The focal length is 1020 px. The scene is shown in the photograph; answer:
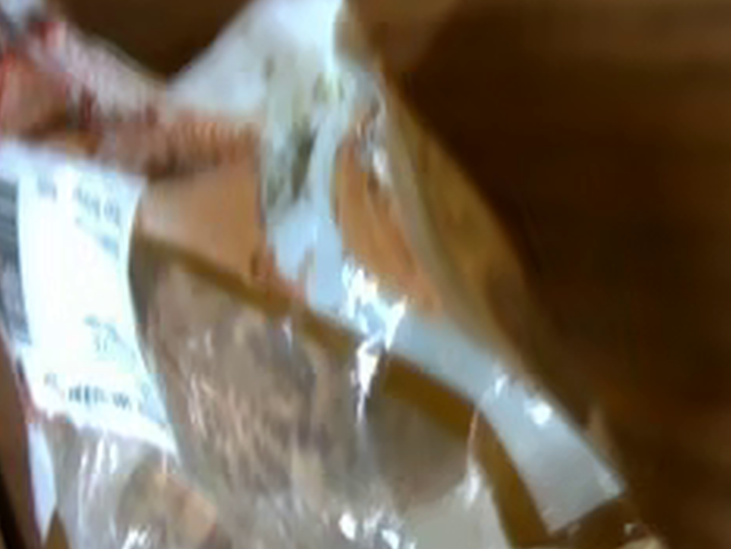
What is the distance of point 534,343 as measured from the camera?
0.351 feet

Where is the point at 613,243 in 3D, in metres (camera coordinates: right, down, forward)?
(0.029, -0.004, 0.118)

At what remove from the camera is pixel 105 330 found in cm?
14.2

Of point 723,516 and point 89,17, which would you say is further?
point 89,17

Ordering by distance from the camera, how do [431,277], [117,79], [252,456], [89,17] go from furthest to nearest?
[89,17]
[117,79]
[252,456]
[431,277]

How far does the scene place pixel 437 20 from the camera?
0.131 meters

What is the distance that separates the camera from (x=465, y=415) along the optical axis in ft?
0.341

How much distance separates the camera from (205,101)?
13.0 cm

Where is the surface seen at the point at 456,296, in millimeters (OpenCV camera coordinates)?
(9, 2, 103)

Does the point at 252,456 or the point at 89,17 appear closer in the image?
the point at 252,456

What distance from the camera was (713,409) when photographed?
0.367 ft

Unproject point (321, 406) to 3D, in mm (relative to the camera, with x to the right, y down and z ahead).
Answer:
(-4, 14, 114)

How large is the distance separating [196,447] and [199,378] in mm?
10

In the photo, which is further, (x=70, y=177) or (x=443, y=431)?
(x=70, y=177)

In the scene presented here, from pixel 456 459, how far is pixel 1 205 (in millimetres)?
81

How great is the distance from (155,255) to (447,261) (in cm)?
4.0

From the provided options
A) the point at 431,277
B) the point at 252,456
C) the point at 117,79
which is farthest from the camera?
the point at 117,79

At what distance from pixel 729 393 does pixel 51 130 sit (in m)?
0.095

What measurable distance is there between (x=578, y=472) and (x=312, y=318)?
0.107 feet

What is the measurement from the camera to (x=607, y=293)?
0.120 m

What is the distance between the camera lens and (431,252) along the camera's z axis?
10.4cm

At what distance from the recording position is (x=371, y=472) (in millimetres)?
111

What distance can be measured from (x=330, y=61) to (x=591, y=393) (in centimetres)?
5.1
